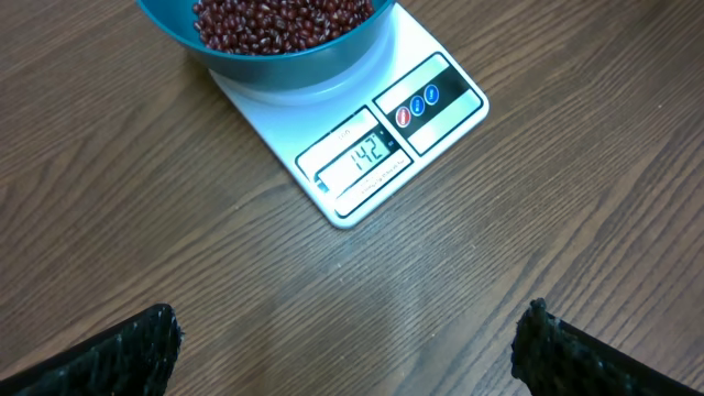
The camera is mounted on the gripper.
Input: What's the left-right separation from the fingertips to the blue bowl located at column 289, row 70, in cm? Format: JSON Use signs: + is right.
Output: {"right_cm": -3.5}
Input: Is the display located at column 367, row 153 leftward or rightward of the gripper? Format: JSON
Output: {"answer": "right"}
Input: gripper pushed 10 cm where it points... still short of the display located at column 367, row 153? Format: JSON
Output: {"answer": true}
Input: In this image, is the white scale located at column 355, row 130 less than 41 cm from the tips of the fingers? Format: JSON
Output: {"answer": true}
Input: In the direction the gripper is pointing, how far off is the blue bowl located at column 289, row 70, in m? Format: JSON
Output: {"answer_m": 0.139}
